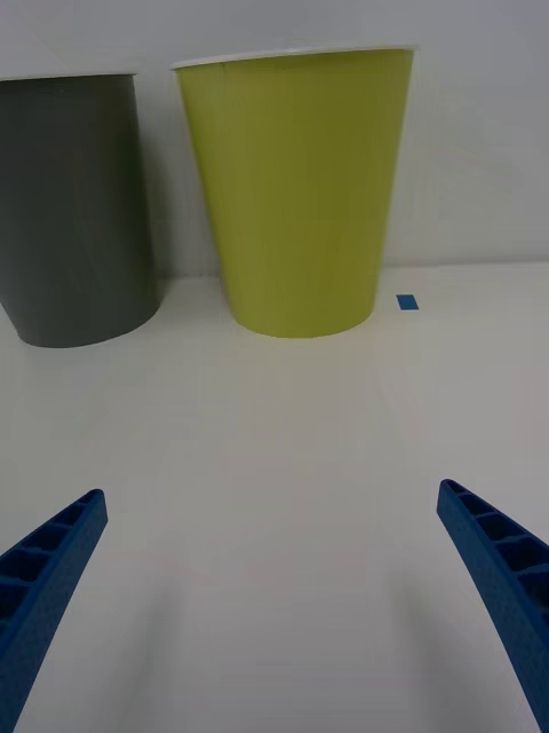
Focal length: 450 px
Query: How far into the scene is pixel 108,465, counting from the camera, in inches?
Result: 12.0 in.
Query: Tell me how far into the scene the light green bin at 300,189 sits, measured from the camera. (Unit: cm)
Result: That's 35.2 cm.
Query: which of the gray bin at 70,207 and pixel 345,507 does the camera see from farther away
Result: Looks like the gray bin at 70,207.
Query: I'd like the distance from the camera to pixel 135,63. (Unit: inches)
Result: The depth is 18.0 in.
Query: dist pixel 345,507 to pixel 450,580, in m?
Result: Best guess: 0.066 m.
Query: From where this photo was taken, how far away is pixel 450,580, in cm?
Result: Maybe 22.2 cm.
